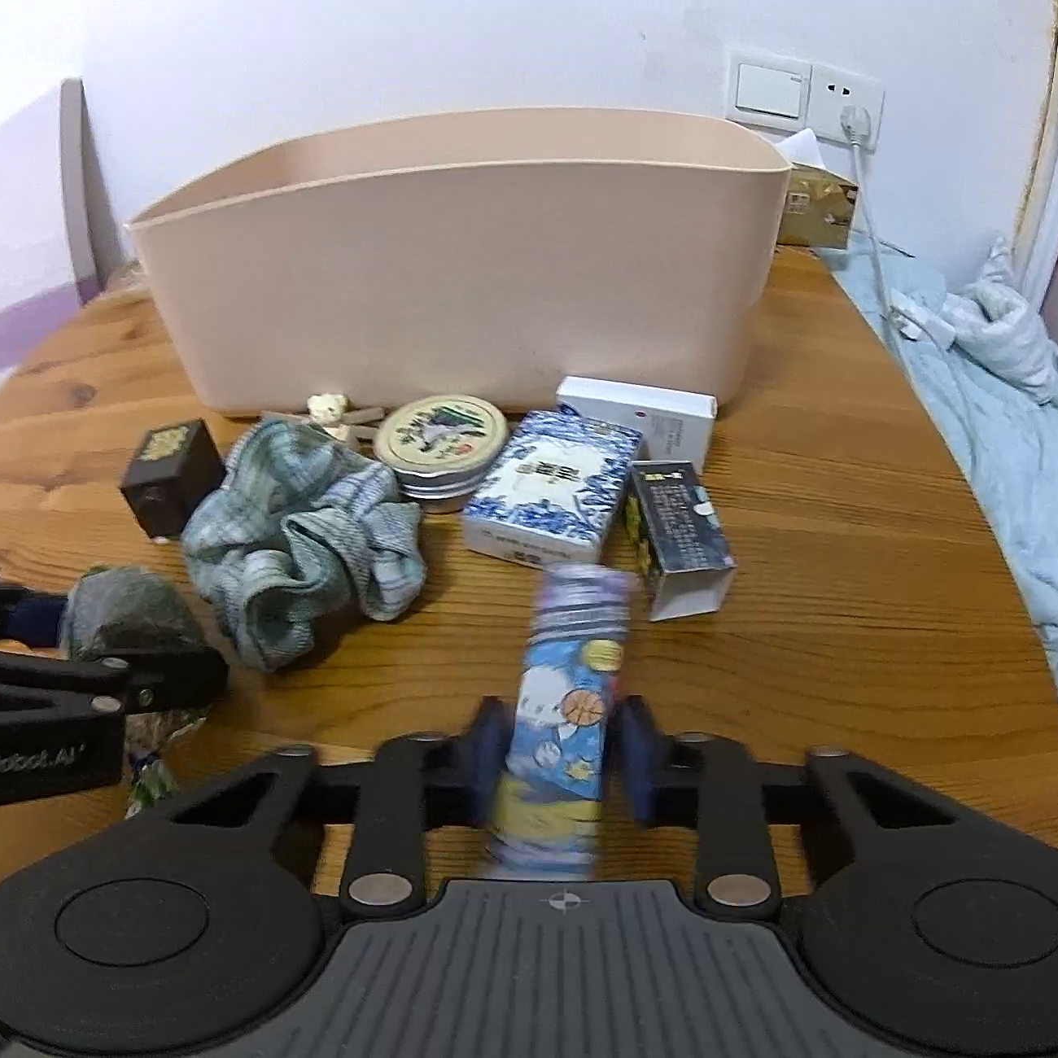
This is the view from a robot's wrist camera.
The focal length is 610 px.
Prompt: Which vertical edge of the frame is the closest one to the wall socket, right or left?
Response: Right

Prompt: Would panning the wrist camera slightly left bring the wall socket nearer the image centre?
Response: No

